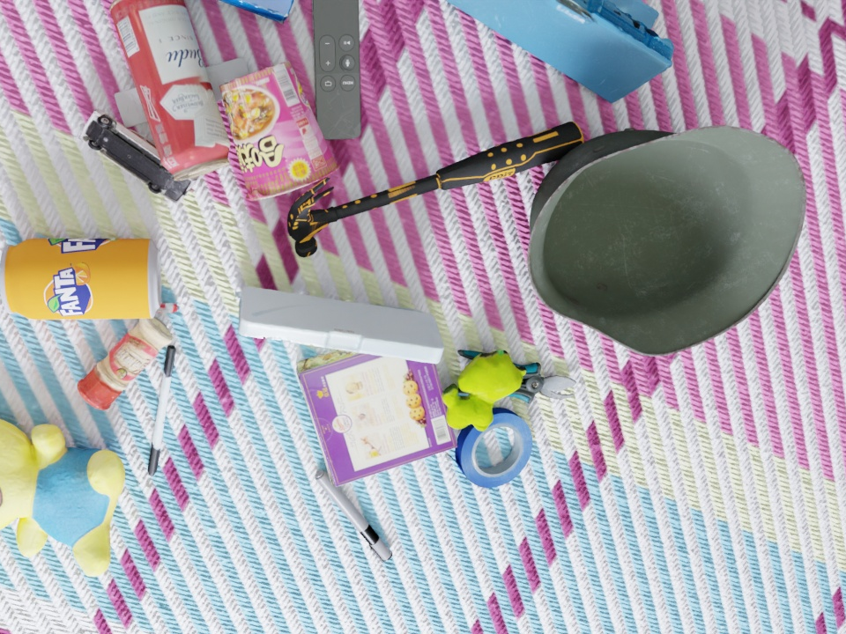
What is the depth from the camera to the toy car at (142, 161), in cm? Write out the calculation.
Opposite edges: (87, 122), (186, 192)
Real size across the line of sight ≈ 11.8 cm
Size in the image = sqrt((186 - 87)^2 + (192 - 122)^2) = 121 px
Focal length ≈ 810 px
Depth = focal length * real size / size in the image = 810 * 11.8 / 121 = 79.0 cm
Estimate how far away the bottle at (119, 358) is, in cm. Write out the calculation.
Opposite edges: (84, 401), (163, 323)
Real size across the line of sight ≈ 11.5 cm
Size in the image = sqrt((163 - 84)^2 + (401 - 323)^2) = 111 px
Depth = focal length * real size / size in the image = 810 * 11.5 / 111 = 83.9 cm
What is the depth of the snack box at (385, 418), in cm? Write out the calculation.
Opposite edges: (314, 425), (440, 385)
Real size across the line of sight ≈ 14.6 cm
Size in the image = sqrt((440 - 314)^2 + (425 - 385)^2) = 132 px
Depth = focal length * real size / size in the image = 810 * 14.6 / 132 = 89.6 cm
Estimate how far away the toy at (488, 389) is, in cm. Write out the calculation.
Opposite edges: (509, 355), (448, 426)
Real size across the line of sight ≈ 10.1 cm
Size in the image = sqrt((509 - 448)^2 + (426 - 355)^2) = 94 px
Depth = focal length * real size / size in the image = 810 * 10.1 / 94 = 87.0 cm
